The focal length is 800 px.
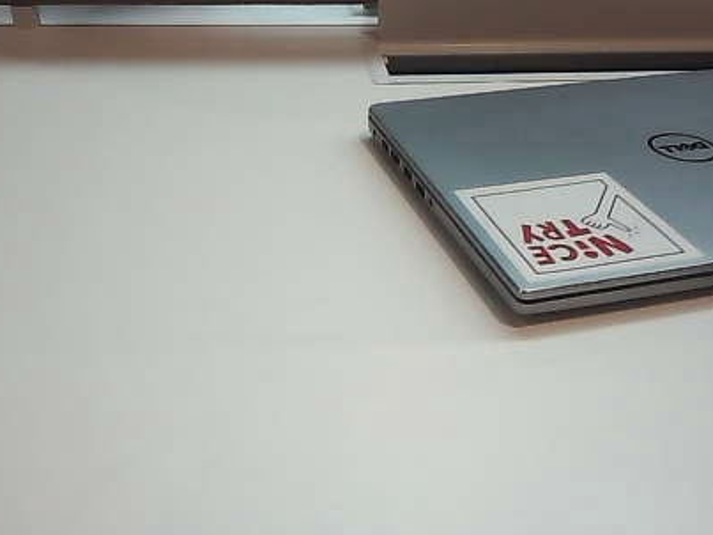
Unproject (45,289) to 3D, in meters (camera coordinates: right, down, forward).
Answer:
(-0.151, 0.011, 0.385)

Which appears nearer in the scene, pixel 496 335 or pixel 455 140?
pixel 496 335

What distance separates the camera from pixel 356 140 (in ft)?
1.794

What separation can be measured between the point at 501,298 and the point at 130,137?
11.49 inches

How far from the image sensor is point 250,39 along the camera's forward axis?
737 mm

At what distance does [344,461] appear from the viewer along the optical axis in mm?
294

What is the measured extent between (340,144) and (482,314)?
0.679ft

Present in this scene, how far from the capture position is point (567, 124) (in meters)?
0.523

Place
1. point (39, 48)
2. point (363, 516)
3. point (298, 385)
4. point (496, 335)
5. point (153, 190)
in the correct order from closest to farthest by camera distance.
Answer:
point (363, 516)
point (298, 385)
point (496, 335)
point (153, 190)
point (39, 48)

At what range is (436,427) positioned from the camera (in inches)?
12.22

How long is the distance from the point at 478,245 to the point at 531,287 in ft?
0.144

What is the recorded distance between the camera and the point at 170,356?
34.3 cm

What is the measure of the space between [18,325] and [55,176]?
157mm

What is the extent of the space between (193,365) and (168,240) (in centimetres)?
11.0

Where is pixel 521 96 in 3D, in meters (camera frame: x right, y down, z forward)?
(0.114, -0.119, 0.566)

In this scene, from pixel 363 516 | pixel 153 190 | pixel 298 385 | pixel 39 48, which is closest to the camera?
pixel 363 516

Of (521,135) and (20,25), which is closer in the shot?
(521,135)

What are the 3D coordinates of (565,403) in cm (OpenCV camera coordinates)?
(8.4, 5.4, 32.4)

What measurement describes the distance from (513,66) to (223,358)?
458mm

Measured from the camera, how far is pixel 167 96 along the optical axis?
24.07 inches

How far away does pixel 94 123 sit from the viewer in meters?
0.564

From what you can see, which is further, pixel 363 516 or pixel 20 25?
pixel 20 25

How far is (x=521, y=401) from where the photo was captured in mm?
325
